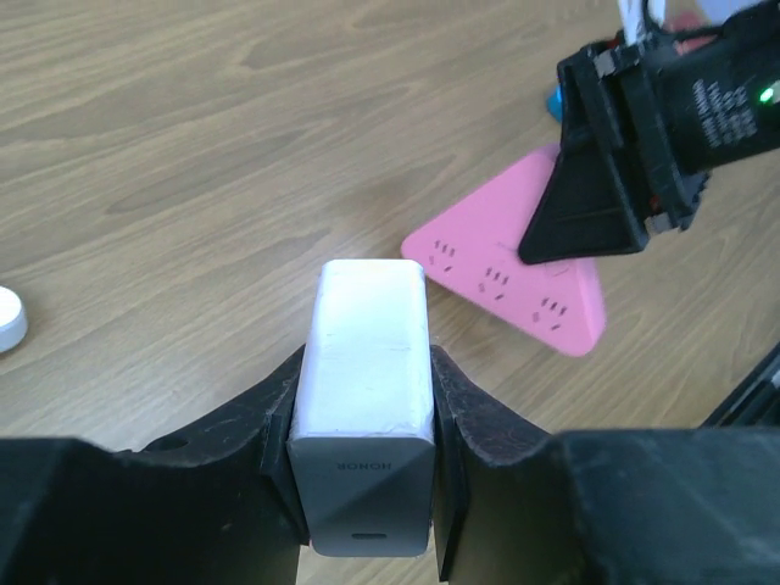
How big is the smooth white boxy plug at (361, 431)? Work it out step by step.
Physical span ≈ 7.3 cm
Edge pixels: (361, 260), (361, 556)
Span in pixels = 556 - 260 = 296 px
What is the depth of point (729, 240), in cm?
49.4
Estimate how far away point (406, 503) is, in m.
0.10
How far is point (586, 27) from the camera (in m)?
0.51
